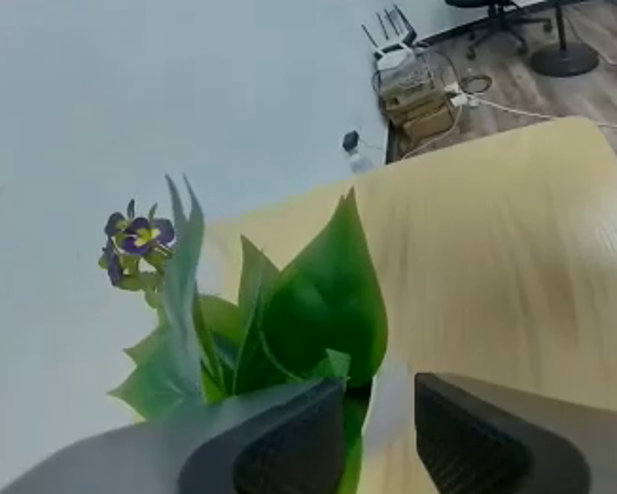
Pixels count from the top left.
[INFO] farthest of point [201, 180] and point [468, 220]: point [201, 180]
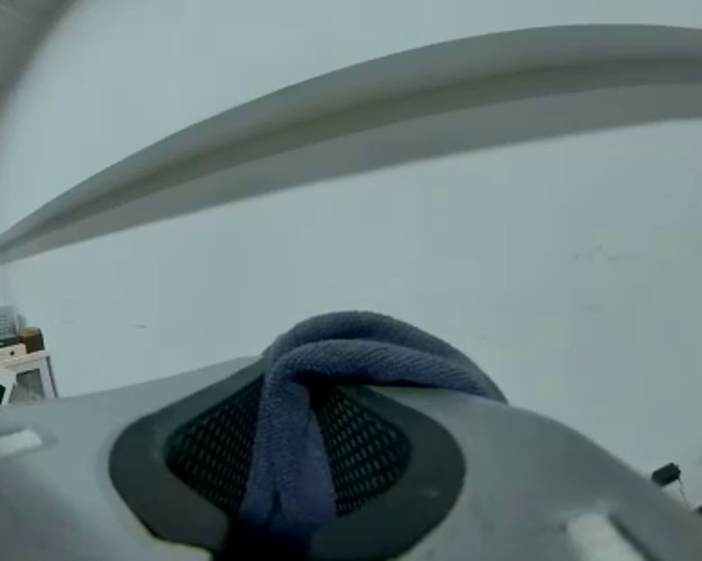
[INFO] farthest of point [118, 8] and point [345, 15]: point [118, 8]
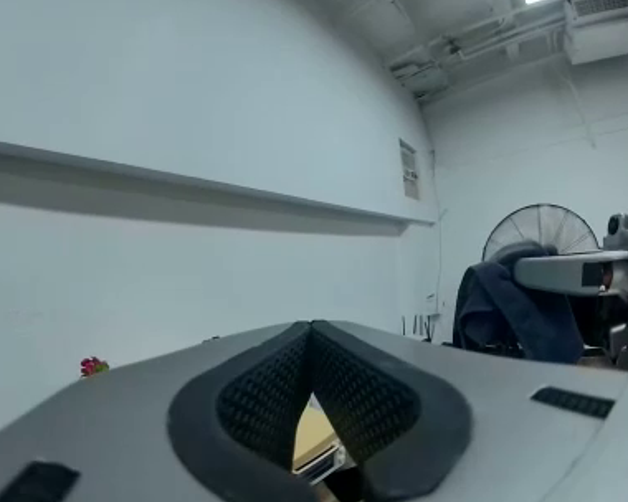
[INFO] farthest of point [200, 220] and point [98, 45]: point [200, 220]
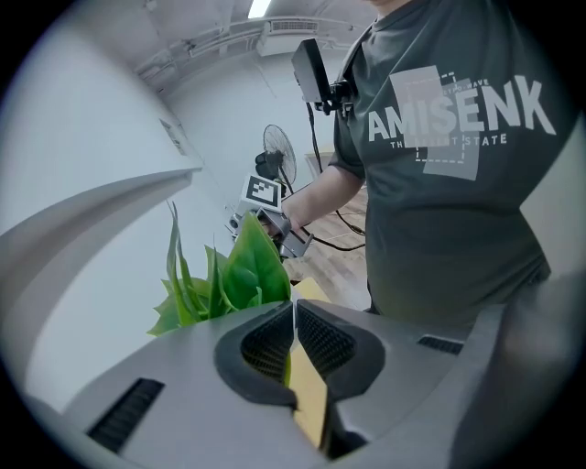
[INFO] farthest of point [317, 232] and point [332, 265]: point [317, 232]
